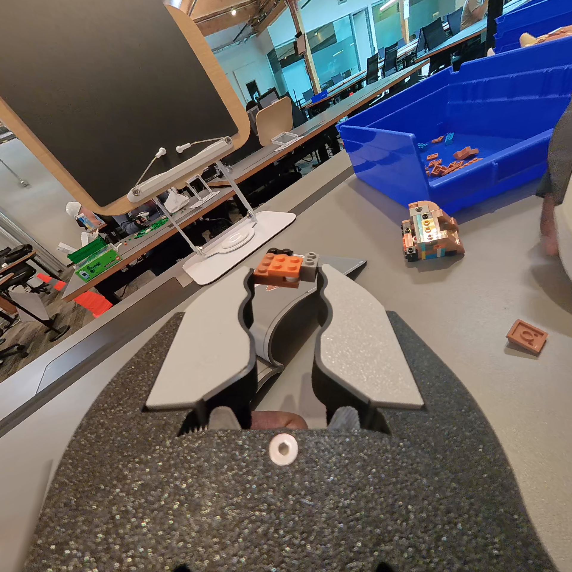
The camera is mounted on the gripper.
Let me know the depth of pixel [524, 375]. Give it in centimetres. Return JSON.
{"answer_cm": 14}

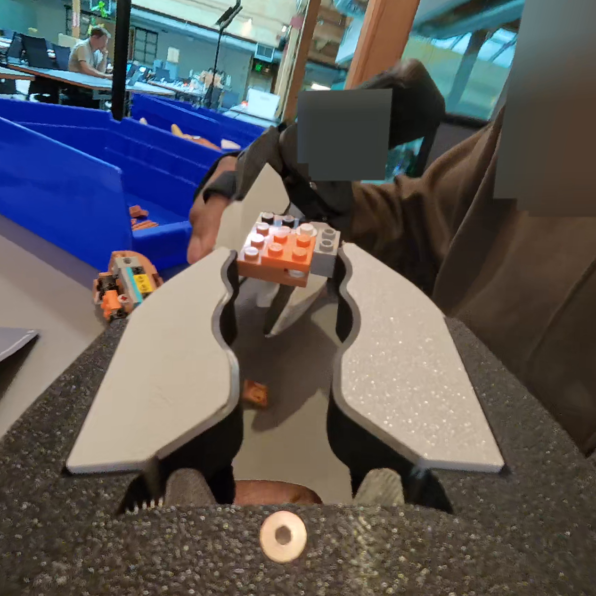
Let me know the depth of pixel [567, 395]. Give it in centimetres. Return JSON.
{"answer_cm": 25}

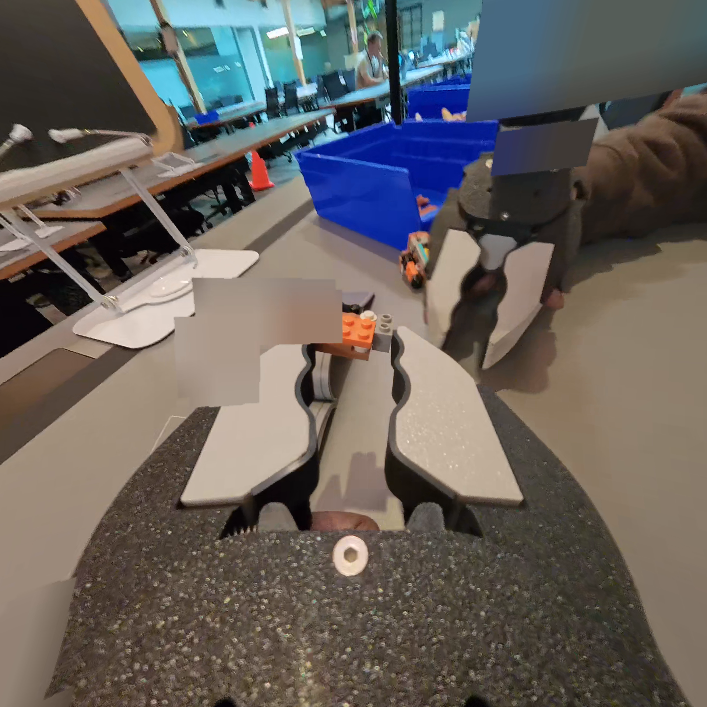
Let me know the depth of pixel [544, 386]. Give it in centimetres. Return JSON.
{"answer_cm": 22}

